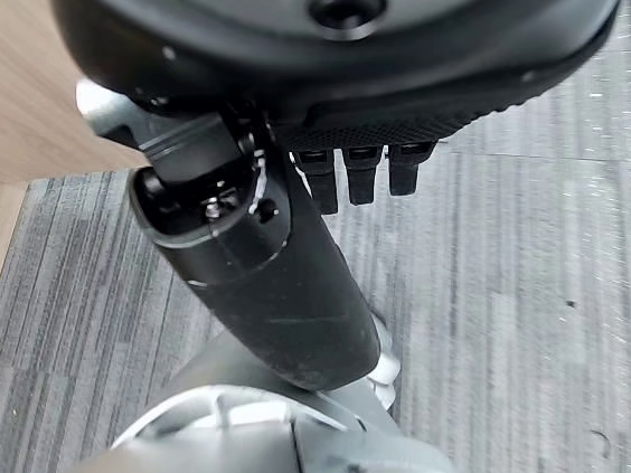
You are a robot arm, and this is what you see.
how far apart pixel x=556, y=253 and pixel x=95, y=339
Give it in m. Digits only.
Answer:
0.78
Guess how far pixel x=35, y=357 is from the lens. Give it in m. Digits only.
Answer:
0.60
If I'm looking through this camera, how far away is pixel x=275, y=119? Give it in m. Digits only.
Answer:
0.06
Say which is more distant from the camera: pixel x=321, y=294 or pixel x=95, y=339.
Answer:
pixel x=95, y=339
